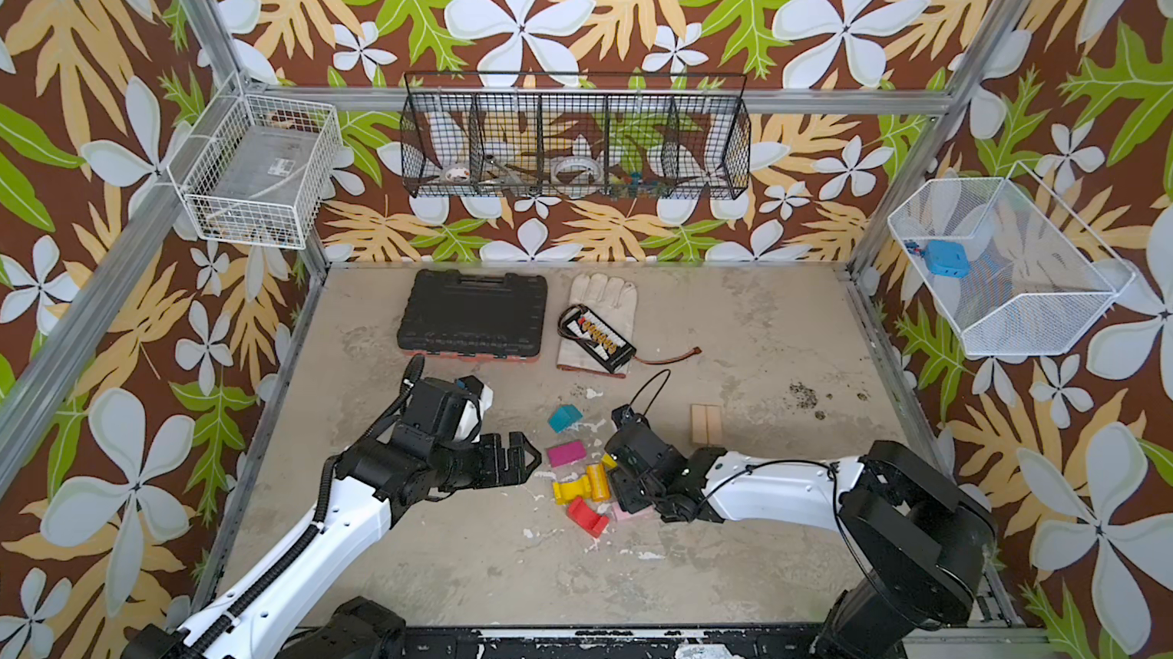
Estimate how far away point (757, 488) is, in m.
0.578
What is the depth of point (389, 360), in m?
1.073
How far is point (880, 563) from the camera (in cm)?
47.4
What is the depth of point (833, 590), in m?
0.820
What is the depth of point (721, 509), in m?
0.628
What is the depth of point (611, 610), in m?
0.805
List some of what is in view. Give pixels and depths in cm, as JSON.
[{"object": "white work glove", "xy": [613, 301], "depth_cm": 115.1}, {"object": "black plastic tool case", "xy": [454, 314], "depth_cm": 109.1}, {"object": "blue object in basket", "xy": [949, 258], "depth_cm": 87.4}, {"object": "red arch wood block", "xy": [578, 510], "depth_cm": 87.3}, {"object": "magenta wood block", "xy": [573, 451], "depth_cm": 95.3}, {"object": "yellow cylinder wood block", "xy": [562, 491], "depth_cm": 89.0}]
